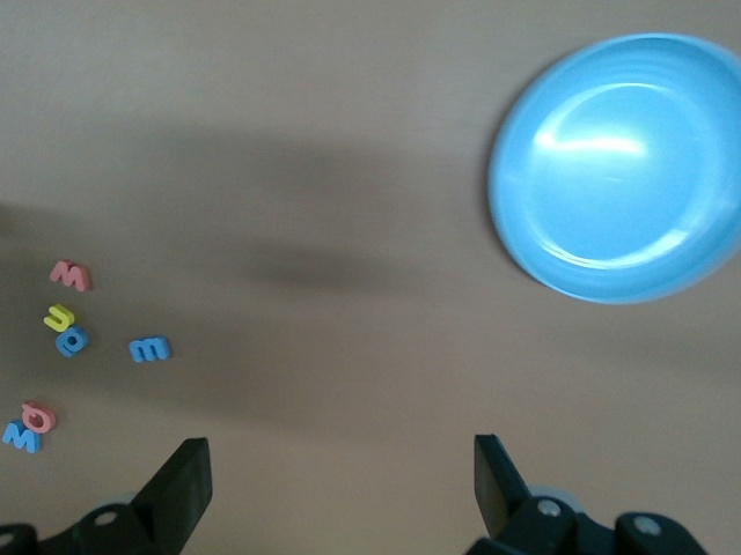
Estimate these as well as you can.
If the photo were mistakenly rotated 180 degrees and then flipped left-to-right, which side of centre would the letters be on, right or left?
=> Left.
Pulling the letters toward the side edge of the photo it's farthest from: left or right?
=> Right.
